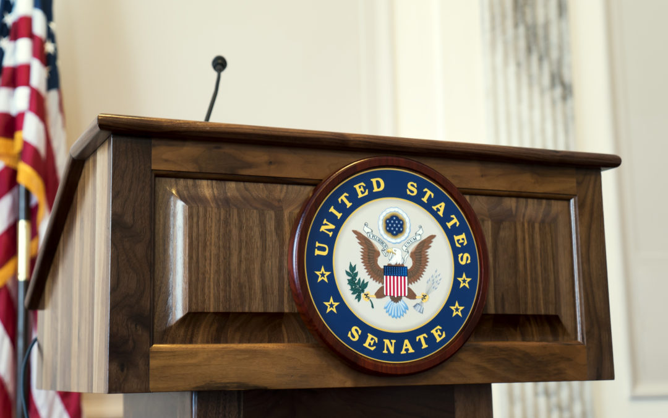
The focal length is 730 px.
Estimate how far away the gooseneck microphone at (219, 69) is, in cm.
164.8
